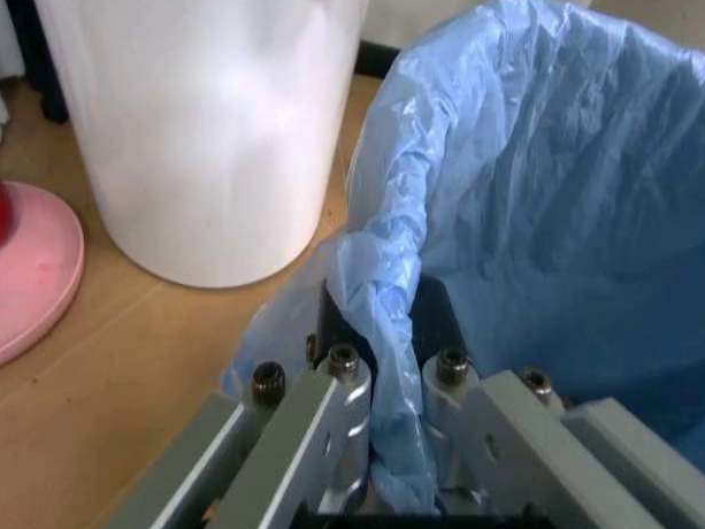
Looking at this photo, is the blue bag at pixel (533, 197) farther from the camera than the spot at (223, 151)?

No

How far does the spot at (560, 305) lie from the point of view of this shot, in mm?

212 millimeters or so.

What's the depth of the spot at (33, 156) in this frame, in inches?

Approximately 20.5 inches.

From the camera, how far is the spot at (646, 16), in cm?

Close to 52.0 centimeters.

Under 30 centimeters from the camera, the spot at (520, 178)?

Yes

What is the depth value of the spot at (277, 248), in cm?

Around 49.5 centimeters.

